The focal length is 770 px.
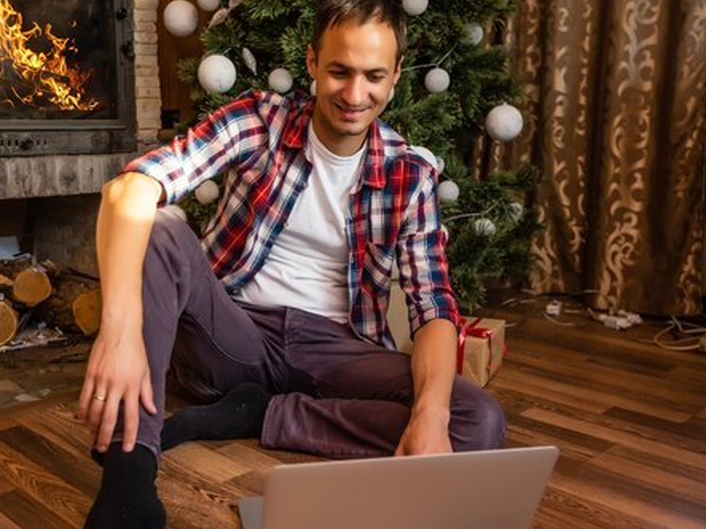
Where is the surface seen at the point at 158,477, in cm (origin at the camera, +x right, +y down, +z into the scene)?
(-34, 37, 131)

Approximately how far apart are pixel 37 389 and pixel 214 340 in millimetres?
731

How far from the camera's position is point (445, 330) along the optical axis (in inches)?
49.8

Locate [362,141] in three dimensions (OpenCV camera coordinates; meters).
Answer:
(0.02, -0.22, 1.41)

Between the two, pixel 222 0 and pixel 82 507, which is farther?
pixel 222 0

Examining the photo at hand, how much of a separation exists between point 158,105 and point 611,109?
1.47 meters

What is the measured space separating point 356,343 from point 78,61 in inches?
56.5

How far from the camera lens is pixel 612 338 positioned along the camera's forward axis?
93.2 inches

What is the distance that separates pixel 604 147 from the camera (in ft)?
8.48

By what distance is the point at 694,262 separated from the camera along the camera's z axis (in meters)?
2.48

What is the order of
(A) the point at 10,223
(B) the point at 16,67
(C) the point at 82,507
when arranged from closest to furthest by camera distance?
(C) the point at 82,507, (B) the point at 16,67, (A) the point at 10,223

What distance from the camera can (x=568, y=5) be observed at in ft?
8.55

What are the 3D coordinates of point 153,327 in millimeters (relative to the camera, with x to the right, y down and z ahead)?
(-281, 89, 1068)

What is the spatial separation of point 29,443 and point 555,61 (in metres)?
2.05

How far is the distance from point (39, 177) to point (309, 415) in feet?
4.21

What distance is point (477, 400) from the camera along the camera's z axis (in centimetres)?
127

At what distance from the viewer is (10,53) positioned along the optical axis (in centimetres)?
214

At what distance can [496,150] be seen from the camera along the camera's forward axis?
2.82 m

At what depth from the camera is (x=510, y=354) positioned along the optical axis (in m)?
2.17

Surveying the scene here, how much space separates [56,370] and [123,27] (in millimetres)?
1104

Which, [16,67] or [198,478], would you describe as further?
[16,67]

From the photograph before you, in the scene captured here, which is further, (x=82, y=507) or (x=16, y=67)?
(x=16, y=67)

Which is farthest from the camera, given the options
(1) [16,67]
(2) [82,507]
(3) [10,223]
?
(3) [10,223]
